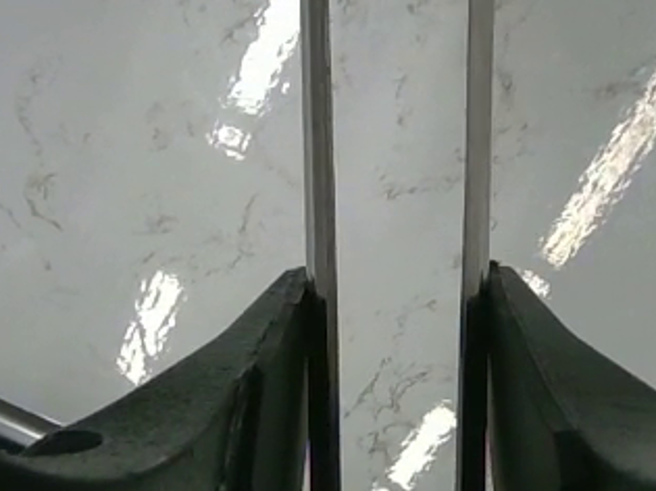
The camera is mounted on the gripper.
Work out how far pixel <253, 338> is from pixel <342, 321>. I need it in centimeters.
Roughly 16.9 cm in a straight line.
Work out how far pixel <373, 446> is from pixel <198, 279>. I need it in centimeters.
Roughly 8.9 cm in a straight line.
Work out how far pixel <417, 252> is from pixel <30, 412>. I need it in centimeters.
Roughly 16.6 cm in a straight line.
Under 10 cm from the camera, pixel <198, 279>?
No
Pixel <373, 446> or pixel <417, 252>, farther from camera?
Pixel <373, 446> sits farther back.
